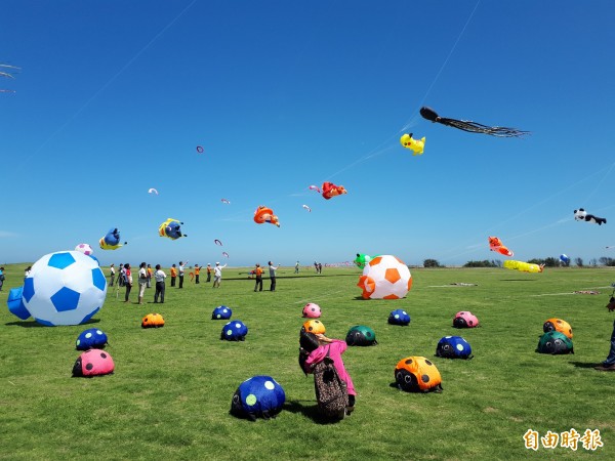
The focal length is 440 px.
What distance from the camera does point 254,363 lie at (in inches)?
424

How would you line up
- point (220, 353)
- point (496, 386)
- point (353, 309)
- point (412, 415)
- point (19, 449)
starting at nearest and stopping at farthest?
point (19, 449) < point (412, 415) < point (496, 386) < point (220, 353) < point (353, 309)

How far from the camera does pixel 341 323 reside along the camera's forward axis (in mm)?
16812

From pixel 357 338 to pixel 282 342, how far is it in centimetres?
226

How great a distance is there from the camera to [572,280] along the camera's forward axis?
147 ft

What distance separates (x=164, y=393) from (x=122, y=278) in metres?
27.1

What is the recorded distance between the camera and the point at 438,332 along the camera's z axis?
14.9 meters

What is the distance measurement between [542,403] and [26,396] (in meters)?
9.41

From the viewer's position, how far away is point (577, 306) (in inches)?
849

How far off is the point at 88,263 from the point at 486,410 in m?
14.6

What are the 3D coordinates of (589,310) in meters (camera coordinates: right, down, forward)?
(12.70, 3.62, 20.02)

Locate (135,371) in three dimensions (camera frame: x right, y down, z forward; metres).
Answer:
(-3.92, 3.22, 10.16)

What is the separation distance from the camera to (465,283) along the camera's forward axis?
1613 inches

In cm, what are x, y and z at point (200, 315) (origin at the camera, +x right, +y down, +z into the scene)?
(-475, 375, 1972)

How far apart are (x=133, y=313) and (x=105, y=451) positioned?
15.4m

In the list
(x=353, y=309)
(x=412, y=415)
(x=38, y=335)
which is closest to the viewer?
(x=412, y=415)

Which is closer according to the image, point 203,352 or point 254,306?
point 203,352

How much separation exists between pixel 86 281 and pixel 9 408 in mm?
9040

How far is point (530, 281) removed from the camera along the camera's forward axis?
1713 inches

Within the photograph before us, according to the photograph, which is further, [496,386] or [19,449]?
[496,386]

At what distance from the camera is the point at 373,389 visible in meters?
8.59

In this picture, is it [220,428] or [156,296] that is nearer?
[220,428]

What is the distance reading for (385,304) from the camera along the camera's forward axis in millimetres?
23141
